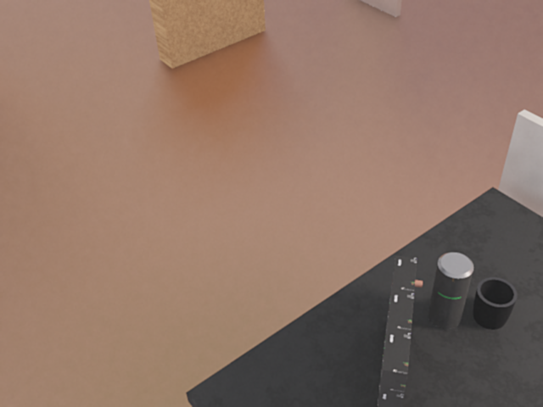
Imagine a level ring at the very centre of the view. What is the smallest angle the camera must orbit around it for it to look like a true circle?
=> 48 deg
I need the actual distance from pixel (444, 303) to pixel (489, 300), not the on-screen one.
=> 5in
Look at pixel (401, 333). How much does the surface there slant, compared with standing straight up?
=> 90 deg
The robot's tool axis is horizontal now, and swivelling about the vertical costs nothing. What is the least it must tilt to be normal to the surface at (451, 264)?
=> 90 deg
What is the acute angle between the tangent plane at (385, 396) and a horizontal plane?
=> 90 deg
